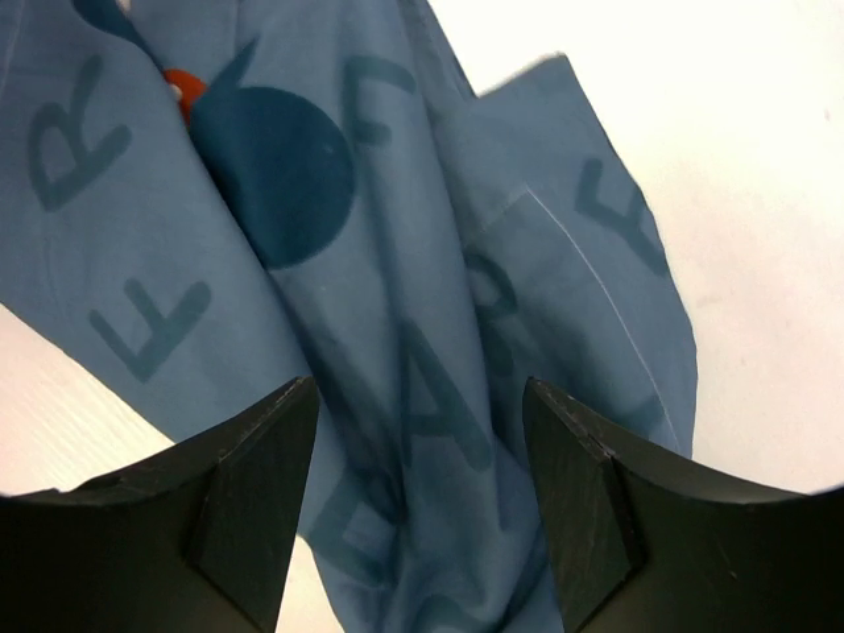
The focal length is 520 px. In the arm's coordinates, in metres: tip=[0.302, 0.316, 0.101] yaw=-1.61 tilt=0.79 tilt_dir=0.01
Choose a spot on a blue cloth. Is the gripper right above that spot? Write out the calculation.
Blue cloth: at (361, 224)
Going straight down, the gripper lands at: (426, 363)
Error right in the picture ≈ -0.029 m
Error up in the picture ≈ 0.055 m
Picture right, in the arm's axes = (cos(yaw), sin(yaw)) = (cos(-1.61), sin(-1.61)) = (-0.039, -0.999)
Picture up, in the arm's axes = (-sin(yaw), cos(yaw)) = (0.999, -0.039)
Move = error right × picture right + error up × picture up = -0.029 × (-0.039, -0.999) + 0.055 × (0.999, -0.039) = (0.056, 0.027) m
Target = tip + move = (0.302, 0.316) + (0.056, 0.027) = (0.358, 0.343) m
Length of the move = √(0.056² + 0.027²) = 0.062 m
Lined up (within 0.02 m)? 0.062 ≥ 0.02, so no
